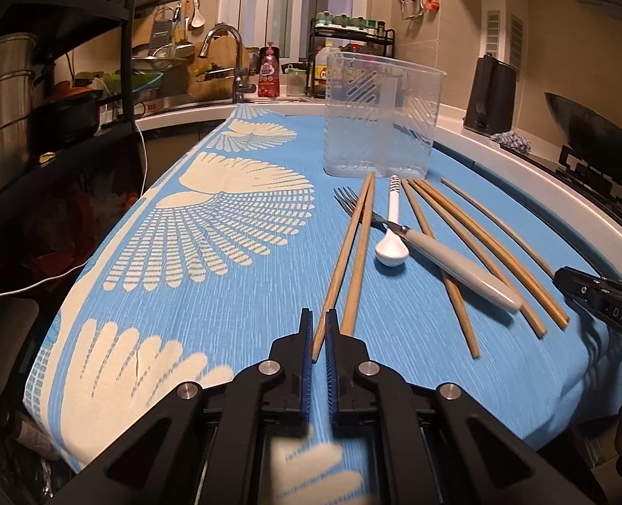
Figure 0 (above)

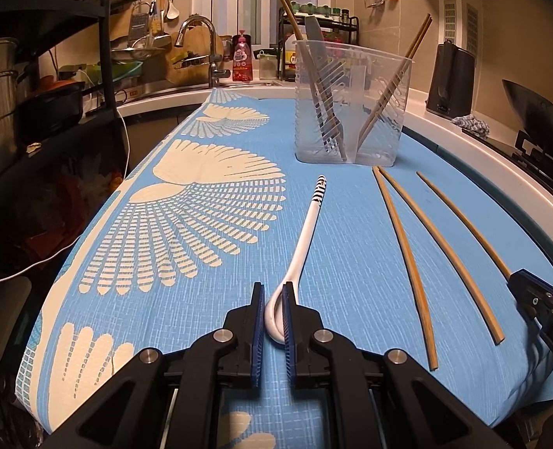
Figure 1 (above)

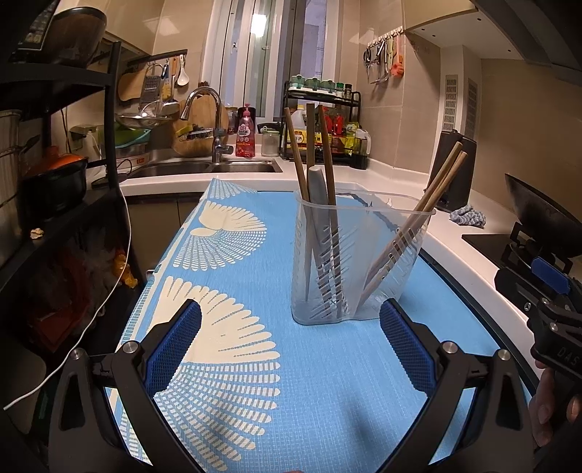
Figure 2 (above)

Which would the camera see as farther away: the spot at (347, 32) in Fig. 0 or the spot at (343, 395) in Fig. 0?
the spot at (347, 32) in Fig. 0

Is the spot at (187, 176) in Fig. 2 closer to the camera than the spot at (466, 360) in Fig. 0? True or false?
false

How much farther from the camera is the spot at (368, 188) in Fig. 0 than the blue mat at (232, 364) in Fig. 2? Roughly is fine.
0.08 m

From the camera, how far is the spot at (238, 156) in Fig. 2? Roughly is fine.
1.08 m

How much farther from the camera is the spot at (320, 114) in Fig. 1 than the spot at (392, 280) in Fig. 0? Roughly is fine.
0.10 m

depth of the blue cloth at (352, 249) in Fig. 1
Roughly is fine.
0.17 m

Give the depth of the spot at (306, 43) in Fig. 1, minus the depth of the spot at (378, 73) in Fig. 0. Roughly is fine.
-0.04 m

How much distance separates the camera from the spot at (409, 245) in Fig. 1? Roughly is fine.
0.17 m

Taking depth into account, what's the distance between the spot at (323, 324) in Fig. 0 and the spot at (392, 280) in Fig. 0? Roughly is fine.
0.06 m

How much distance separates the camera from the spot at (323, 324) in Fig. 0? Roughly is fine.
0.13 m

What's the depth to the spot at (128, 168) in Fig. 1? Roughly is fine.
0.71 m

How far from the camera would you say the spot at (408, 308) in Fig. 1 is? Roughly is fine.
0.12 m

